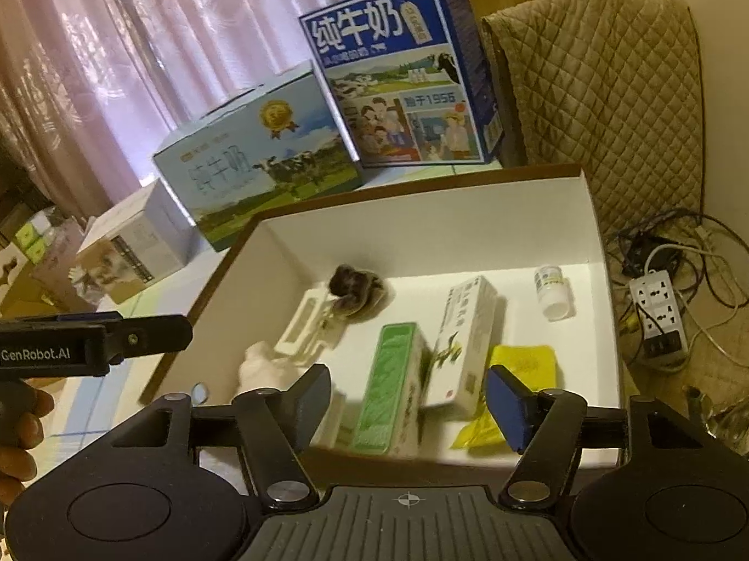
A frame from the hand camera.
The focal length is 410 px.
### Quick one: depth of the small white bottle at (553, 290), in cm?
34.3 centimeters

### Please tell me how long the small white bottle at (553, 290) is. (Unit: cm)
4.9 centimeters

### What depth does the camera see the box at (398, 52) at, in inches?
19.2 inches

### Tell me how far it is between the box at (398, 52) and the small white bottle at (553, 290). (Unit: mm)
367 millimeters

